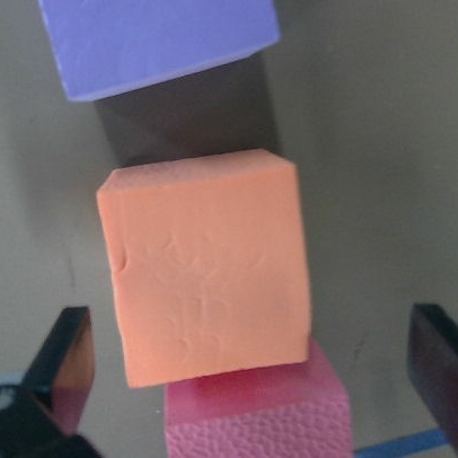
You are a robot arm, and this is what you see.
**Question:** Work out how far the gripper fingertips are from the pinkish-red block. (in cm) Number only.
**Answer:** 3.5

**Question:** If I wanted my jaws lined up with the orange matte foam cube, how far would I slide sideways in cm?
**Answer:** left: 1.4

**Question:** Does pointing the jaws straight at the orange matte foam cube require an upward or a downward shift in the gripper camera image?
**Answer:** up

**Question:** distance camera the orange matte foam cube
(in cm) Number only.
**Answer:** 15.4

